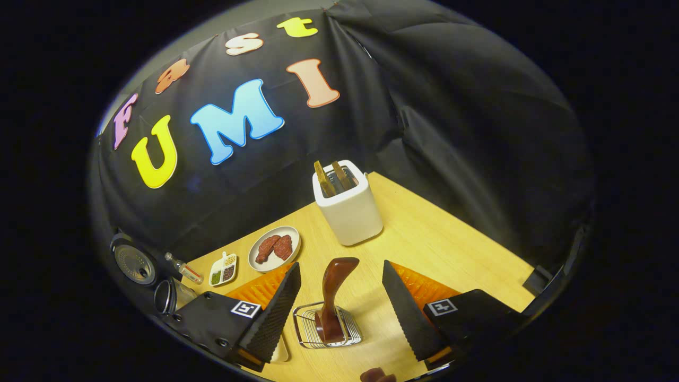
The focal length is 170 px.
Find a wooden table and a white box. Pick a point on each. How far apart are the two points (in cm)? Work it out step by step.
Wooden table: pixel (450, 249), depth: about 28.1 cm
White box: pixel (348, 204), depth: about 33.7 cm
Offset in the image plane: about 23.6 cm
Depth offset = 33.7 - 28.1 = 5.6 cm
Distance = sqrt(offset in the image plane^2 + depth offset^2) = sqrt(23.6^2 + 5.6^2) = 24.3 cm
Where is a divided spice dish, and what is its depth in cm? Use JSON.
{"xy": [224, 269], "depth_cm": 46.4}
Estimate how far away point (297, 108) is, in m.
0.639
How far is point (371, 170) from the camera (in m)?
0.876
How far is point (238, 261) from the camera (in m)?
0.501
